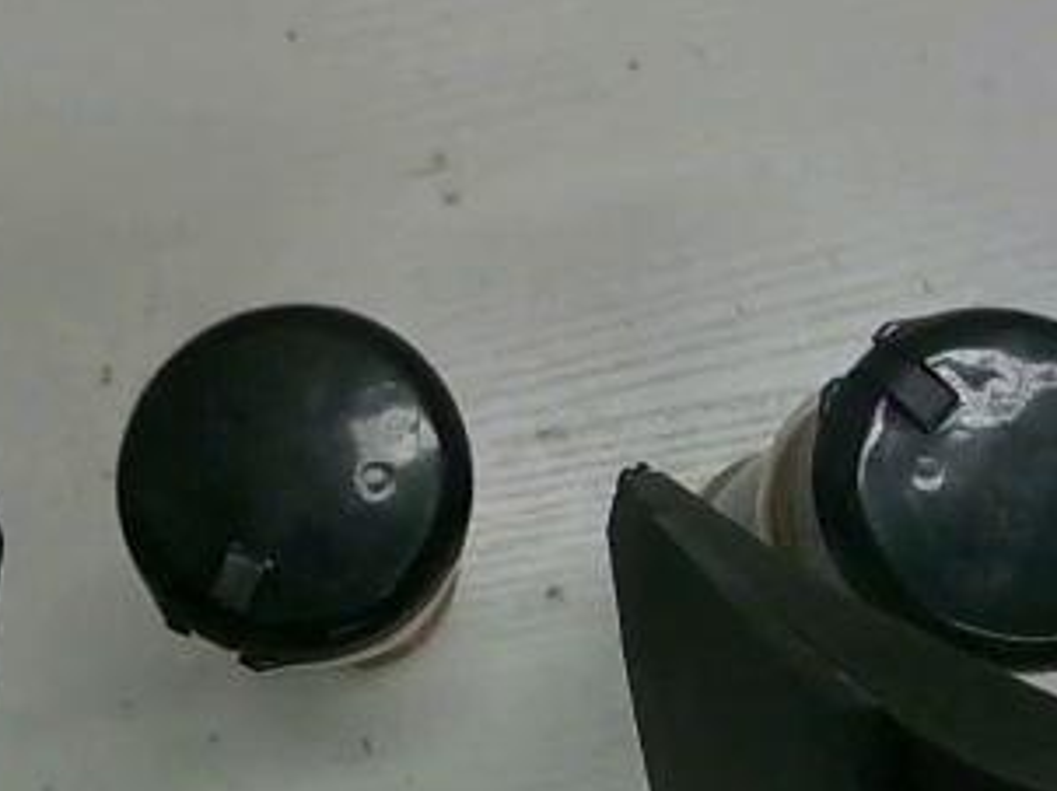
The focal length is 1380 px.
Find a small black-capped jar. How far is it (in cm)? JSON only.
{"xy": [295, 453], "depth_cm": 15.6}
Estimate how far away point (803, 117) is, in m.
0.274
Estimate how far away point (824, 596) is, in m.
0.105
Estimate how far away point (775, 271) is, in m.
0.266
